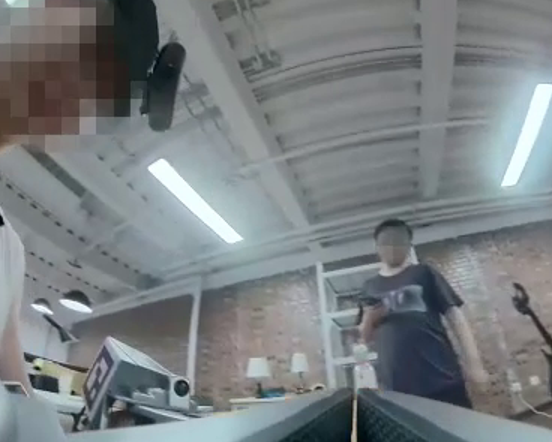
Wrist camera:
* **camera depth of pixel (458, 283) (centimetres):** 190.0
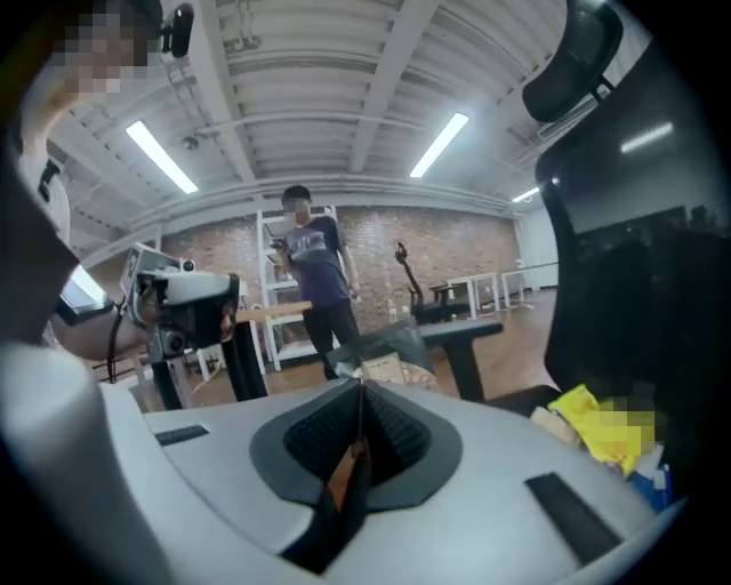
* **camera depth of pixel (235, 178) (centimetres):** 206.4
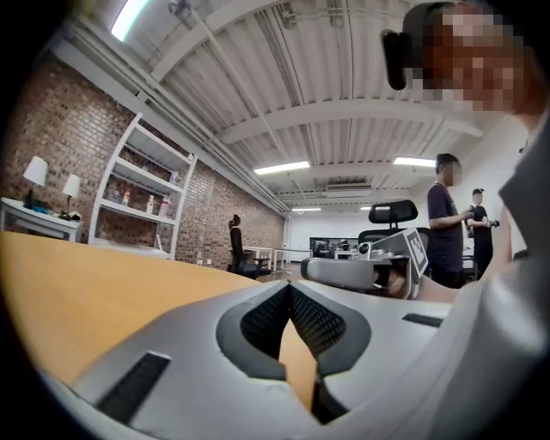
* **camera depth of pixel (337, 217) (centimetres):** 495.0
